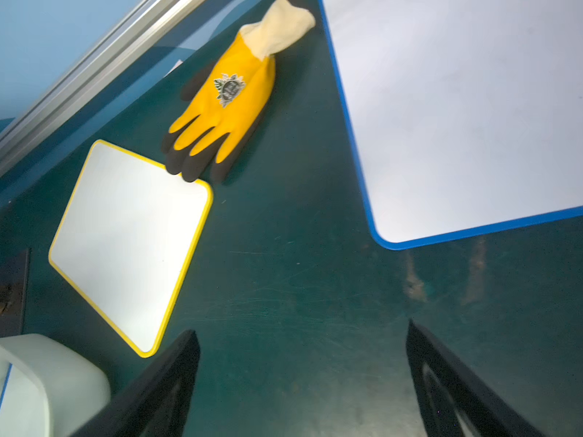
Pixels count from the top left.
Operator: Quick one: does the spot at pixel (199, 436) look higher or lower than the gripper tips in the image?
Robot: Lower
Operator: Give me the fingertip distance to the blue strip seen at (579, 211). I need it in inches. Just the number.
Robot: 8.9
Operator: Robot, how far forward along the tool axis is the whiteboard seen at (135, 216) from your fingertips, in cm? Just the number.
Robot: 25.1
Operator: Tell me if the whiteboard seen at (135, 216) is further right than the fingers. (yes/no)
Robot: No
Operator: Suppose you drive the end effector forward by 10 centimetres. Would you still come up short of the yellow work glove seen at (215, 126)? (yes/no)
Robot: Yes
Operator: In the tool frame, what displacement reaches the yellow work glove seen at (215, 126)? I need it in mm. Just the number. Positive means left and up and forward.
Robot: [+101, +37, +245]
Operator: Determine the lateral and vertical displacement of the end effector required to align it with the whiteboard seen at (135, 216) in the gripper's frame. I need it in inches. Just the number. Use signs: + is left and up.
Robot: [+9.4, -3.2]
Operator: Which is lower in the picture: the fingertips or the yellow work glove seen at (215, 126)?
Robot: The fingertips
